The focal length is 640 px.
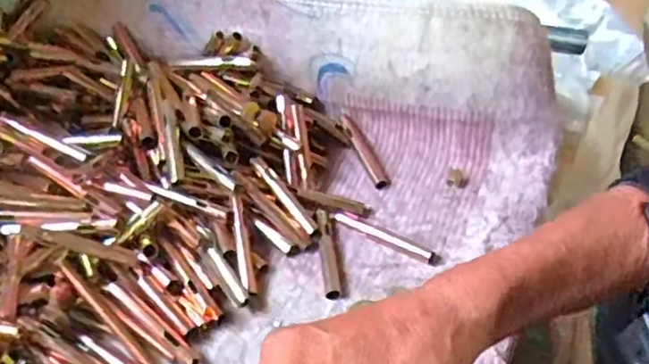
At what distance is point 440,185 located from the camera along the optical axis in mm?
533

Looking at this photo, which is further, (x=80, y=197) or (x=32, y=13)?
(x=32, y=13)

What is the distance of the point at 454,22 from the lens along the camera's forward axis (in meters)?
0.52

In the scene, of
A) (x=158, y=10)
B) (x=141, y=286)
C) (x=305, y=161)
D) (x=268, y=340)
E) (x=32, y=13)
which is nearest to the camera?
(x=268, y=340)

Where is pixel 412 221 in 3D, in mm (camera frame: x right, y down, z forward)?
(71, 32, 513)

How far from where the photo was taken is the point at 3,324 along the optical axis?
0.42m

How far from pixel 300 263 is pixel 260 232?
0.144 feet

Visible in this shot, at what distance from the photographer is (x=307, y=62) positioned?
0.57 m

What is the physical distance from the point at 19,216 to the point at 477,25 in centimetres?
38.8

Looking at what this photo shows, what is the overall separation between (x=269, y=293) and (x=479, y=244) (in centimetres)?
16.1

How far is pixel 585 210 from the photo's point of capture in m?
0.31

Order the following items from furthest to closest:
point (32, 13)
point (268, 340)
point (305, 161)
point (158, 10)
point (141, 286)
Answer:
point (32, 13) > point (158, 10) > point (305, 161) > point (141, 286) > point (268, 340)

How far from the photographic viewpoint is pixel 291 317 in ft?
1.52

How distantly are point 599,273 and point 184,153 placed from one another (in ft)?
1.12

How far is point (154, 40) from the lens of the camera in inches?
24.33

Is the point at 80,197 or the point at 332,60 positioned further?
the point at 332,60

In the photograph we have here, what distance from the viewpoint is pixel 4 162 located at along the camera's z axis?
50.8 cm

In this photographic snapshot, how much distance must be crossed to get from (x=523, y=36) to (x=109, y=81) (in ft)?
1.21

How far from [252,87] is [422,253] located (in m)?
0.22

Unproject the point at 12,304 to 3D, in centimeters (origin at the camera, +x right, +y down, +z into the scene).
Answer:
(-21.3, 8.4, 43.4)

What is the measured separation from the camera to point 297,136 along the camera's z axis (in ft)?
1.80

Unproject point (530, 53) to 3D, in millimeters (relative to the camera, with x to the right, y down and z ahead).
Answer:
(172, -107, 533)
